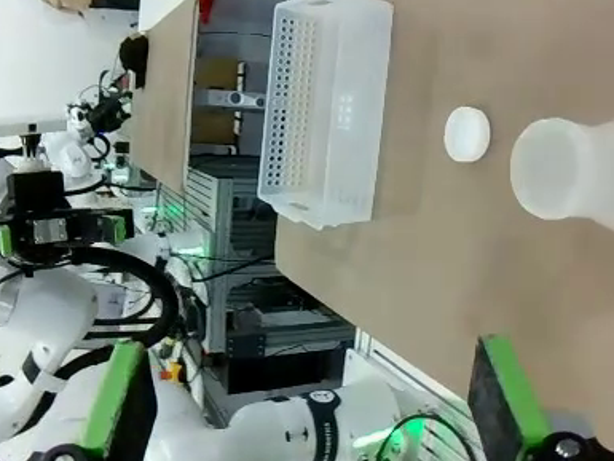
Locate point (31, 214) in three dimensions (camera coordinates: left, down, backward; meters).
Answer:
(0.256, -0.012, -0.497)

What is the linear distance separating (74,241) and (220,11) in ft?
10.961

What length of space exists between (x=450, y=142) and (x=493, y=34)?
0.379 ft

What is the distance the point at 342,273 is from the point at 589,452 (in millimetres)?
684

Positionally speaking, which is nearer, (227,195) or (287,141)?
(287,141)

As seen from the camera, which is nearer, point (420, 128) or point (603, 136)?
point (603, 136)

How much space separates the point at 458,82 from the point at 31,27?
4352 millimetres

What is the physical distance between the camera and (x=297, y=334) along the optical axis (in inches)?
86.42

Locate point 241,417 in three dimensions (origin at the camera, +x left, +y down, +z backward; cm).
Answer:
(9.3, 27.0, -80.3)

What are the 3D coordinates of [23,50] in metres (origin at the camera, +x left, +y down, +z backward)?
(2.216, -1.385, -3.987)

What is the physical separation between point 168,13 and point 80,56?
2774 mm

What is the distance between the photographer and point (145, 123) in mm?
2198

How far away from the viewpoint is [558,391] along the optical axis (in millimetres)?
443

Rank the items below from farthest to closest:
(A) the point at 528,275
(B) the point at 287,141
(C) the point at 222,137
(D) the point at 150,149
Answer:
(C) the point at 222,137 → (D) the point at 150,149 → (B) the point at 287,141 → (A) the point at 528,275

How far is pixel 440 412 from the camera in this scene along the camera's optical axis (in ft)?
2.604

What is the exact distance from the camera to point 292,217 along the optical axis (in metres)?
0.739

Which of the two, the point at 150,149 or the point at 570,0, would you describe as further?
the point at 150,149

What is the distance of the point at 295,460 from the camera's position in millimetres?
798

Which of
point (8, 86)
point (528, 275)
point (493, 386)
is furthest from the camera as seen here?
point (8, 86)

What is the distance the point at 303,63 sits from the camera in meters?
0.828

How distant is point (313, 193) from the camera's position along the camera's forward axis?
0.825 metres

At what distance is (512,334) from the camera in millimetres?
496

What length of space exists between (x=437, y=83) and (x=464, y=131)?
0.077 meters
